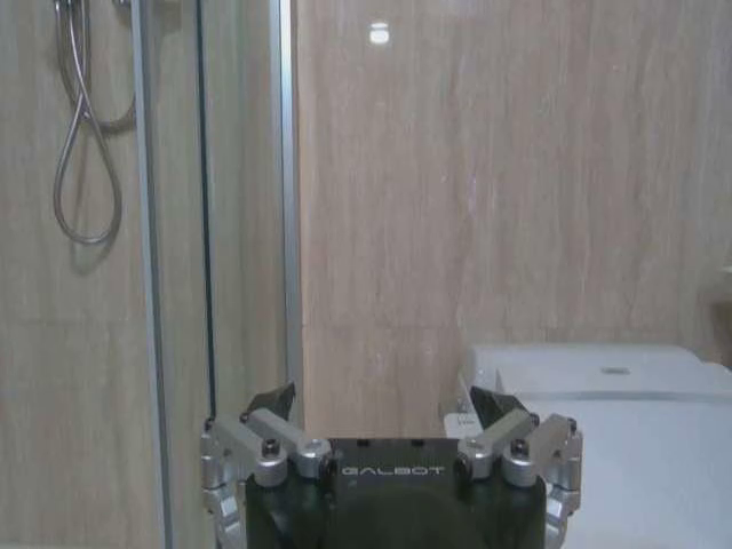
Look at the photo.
the lid near 641,459 distance from lens (mm)	471
the point at 627,240 depth estimate (mm)	827
depth of the point at 106,512 (mm)	912
camera range to the point at 684,177 (mm)	808
